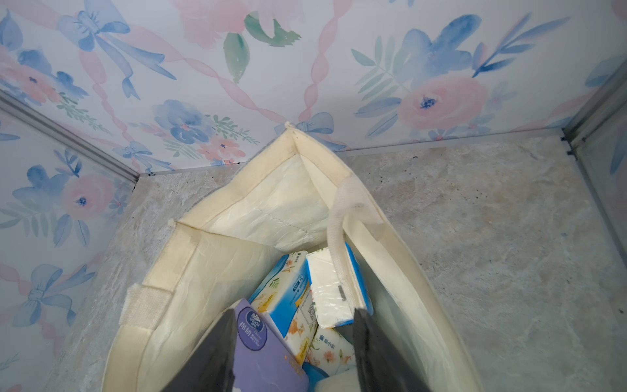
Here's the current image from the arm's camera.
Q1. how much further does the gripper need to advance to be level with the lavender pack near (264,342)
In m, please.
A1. 0.099m

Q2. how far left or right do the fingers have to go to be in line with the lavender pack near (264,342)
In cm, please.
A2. Left 4.4cm

